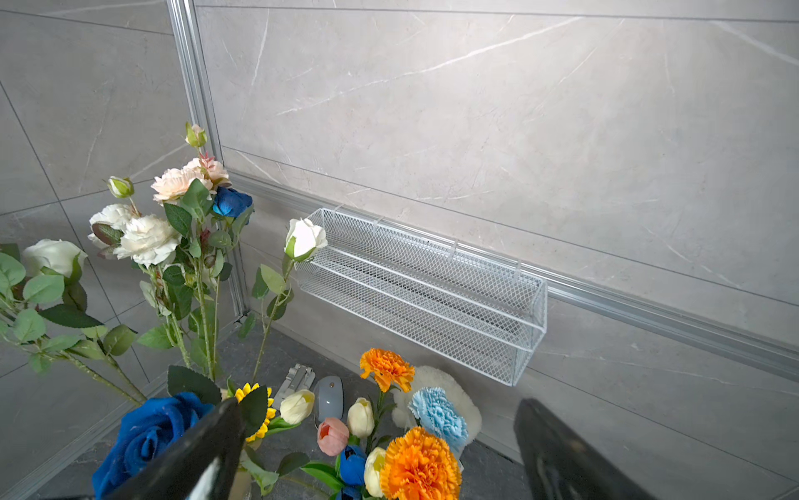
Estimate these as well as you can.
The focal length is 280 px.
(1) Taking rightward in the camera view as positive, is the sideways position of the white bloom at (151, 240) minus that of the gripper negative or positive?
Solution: Negative.
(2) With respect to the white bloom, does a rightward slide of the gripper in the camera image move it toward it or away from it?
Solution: Away from it.
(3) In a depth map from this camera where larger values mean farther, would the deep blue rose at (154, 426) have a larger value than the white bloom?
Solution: No.
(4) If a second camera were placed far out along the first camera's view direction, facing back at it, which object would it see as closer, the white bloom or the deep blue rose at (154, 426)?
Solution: The white bloom.
